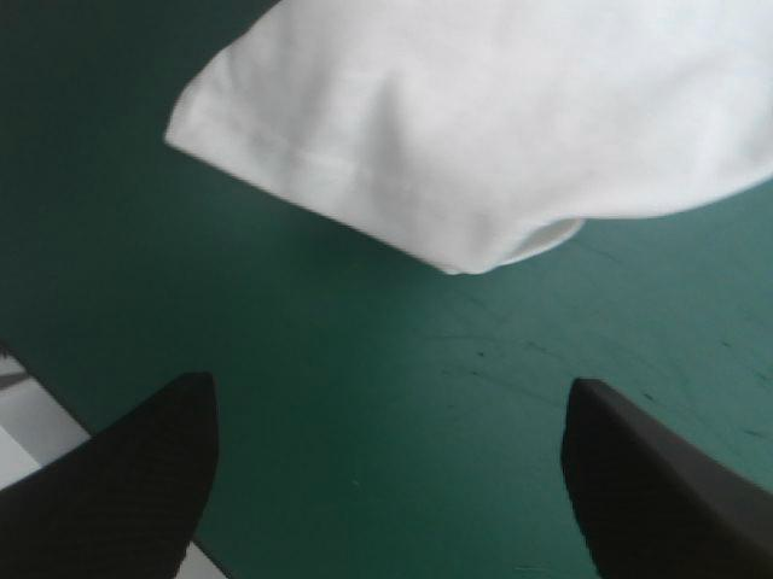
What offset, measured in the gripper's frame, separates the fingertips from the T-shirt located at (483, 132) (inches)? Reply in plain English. To get to the T-shirt located at (483, 132): 1.3 inches to the right, 1.7 inches up and 4.1 inches forward.
